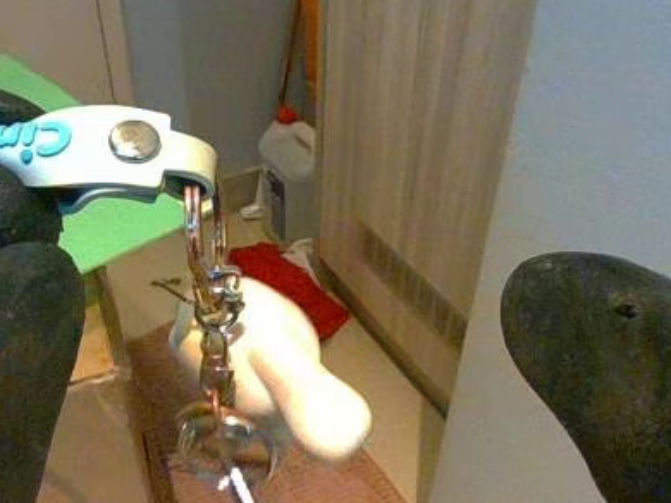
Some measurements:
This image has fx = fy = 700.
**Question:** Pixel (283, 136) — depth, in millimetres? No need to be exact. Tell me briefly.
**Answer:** Roughly 1189 mm.

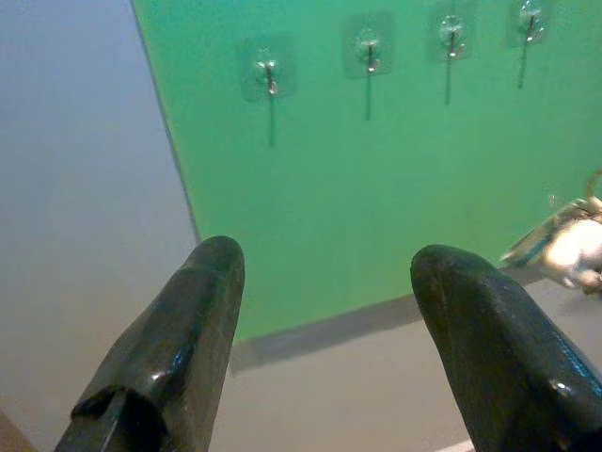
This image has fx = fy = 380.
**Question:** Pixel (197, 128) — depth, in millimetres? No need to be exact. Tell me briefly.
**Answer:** Roughly 341 mm.

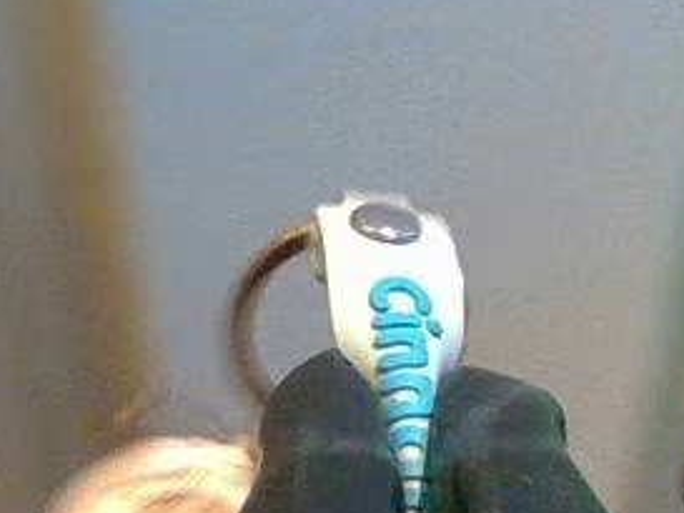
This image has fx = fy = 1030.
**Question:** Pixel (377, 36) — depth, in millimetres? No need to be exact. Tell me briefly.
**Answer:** Roughly 423 mm.

